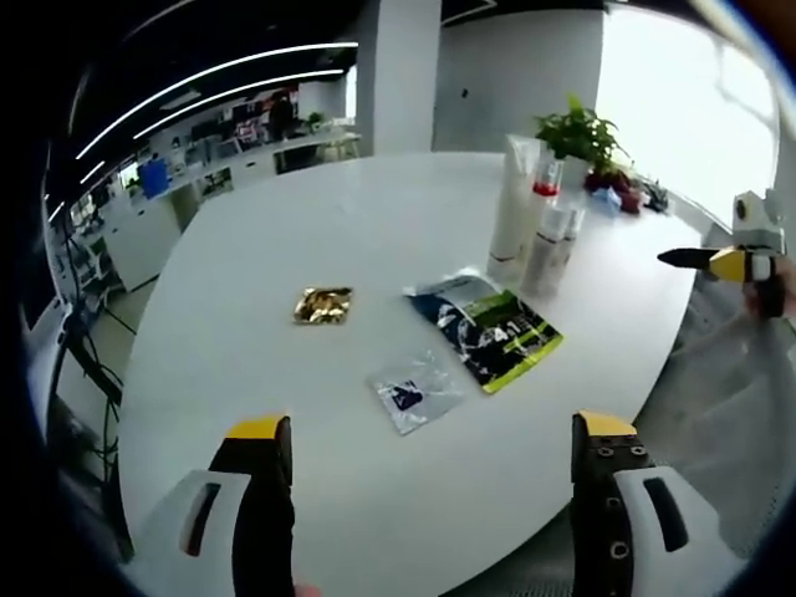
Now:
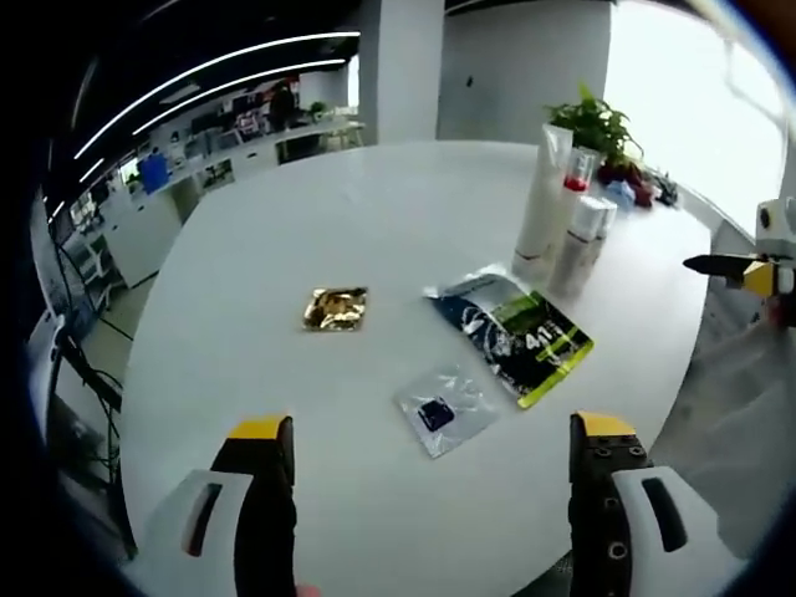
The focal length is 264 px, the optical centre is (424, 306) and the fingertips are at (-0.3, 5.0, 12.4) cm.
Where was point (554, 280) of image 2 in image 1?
[525, 280]
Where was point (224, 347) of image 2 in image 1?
[221, 341]
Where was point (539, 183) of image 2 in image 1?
[508, 189]
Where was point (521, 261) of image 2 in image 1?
[495, 263]
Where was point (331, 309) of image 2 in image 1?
[319, 305]
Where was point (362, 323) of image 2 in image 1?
[346, 318]
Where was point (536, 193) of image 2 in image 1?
[506, 198]
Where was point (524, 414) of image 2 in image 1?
[489, 399]
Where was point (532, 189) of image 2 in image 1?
[502, 195]
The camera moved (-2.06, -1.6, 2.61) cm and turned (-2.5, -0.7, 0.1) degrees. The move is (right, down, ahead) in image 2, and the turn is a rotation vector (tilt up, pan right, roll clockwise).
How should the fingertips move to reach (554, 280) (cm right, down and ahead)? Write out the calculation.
Match in image 1: (525, 280)
Lens distortion: too large to triangulate
Estimated depth ≈ 28.6 cm
Right of the camera ≈ 15.5 cm
Down from the camera ≈ -3.1 cm
Offset = (right, down, depth) − fingertips = (15.5, -3.1, 28.6) − (-0.3, 5.0, 12.4) = (15.8, -8.1, 16.2) cm
Between the fingers? no
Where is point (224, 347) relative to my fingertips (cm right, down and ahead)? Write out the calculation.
Match in image 1: (221, 341)
Lens distortion: too large to triangulate
Estimated depth ≈ 22.0 cm
Right of the camera ≈ -21.4 cm
Down from the camera ≈ 4.4 cm
Offset = (right, down, depth) − fingertips = (-21.4, 4.4, 22.0) − (-0.3, 5.0, 12.4) = (-21.1, -0.6, 9.6) cm
Between the fingers? no
